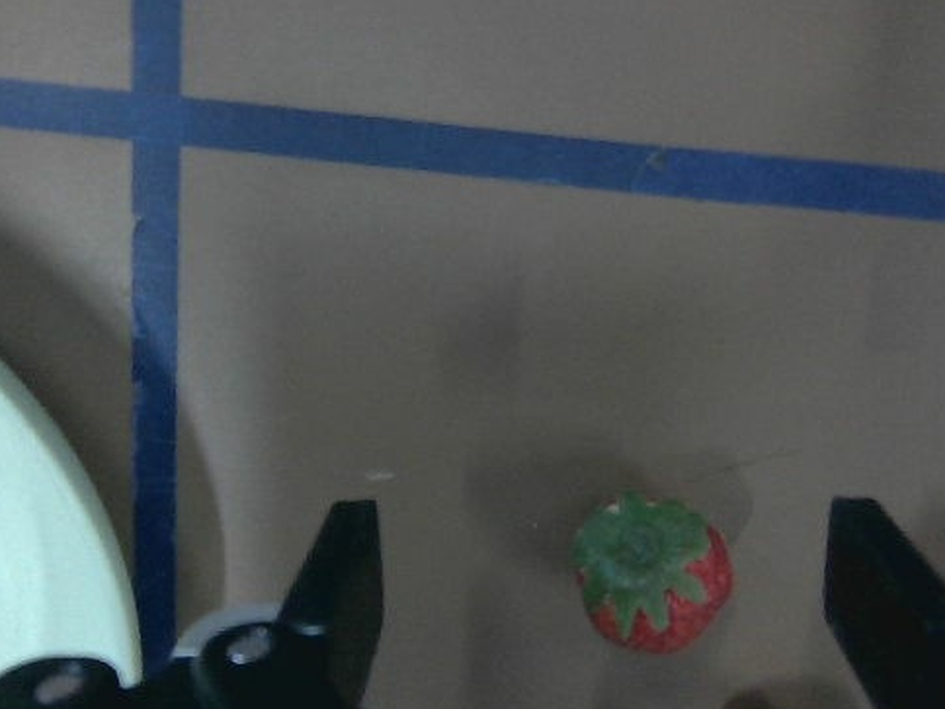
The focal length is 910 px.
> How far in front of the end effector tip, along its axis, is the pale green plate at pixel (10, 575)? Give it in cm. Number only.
3.2
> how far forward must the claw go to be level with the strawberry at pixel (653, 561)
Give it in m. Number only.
0.015
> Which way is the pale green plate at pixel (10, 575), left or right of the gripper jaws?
left
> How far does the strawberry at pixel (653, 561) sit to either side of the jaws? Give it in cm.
1.1 to the right
